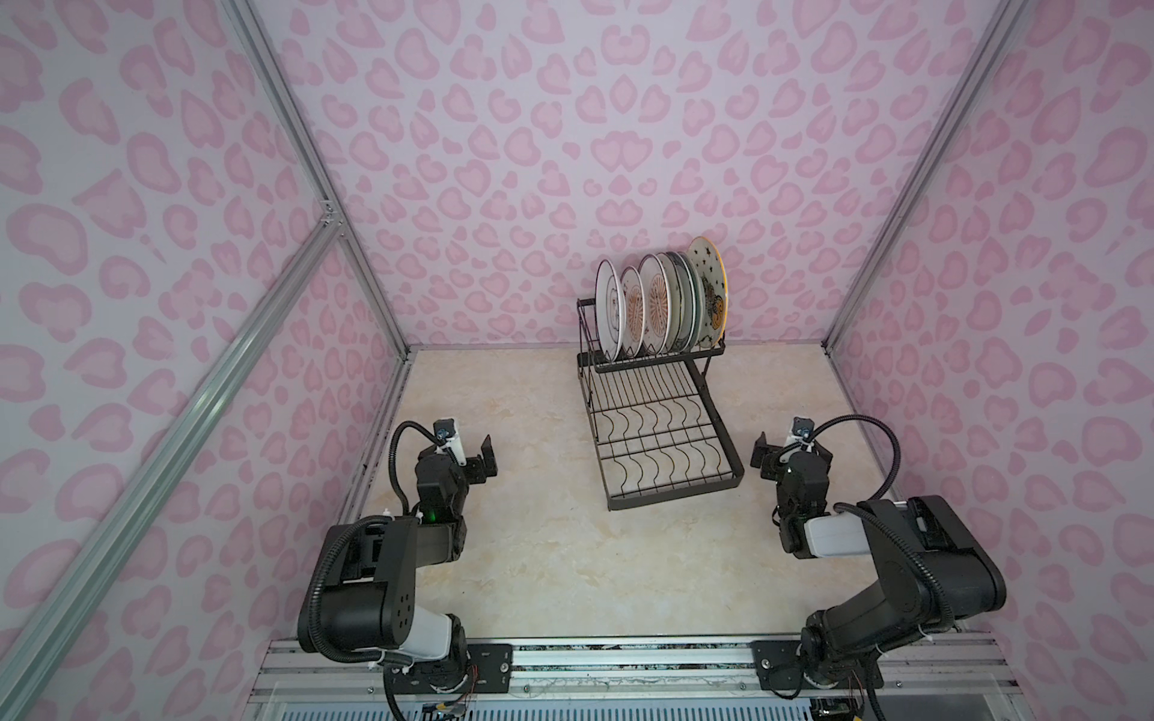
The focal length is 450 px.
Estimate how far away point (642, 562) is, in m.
0.866
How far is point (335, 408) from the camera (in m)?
0.982
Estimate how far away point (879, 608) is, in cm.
53.7
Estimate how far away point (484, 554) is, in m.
0.878
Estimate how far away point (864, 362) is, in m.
1.143
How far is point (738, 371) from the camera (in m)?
1.181
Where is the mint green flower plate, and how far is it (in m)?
(689, 334), 0.841 m
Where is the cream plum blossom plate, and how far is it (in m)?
(673, 337), 0.837 m
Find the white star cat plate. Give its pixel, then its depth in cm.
(716, 307), 86.8 cm
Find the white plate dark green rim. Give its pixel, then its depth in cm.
(687, 333), 84.1 cm
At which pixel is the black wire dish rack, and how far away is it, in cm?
(662, 432), 102.7 cm
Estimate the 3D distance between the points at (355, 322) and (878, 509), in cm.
108.0
